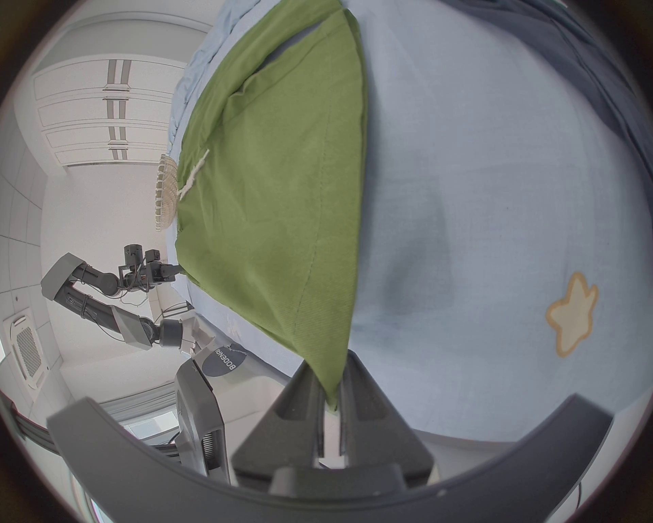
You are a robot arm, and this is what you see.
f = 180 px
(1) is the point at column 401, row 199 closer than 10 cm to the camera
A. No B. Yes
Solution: B.
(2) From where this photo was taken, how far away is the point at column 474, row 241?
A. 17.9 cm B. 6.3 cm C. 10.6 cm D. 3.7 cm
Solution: B.
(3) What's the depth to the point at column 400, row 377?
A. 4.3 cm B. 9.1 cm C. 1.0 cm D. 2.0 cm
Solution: B.
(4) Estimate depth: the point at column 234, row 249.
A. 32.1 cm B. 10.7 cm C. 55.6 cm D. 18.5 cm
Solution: D.
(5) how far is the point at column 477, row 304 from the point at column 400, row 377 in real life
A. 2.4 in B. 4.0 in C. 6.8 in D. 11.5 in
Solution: A.
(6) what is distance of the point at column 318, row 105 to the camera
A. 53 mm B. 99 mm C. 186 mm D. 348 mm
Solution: B.
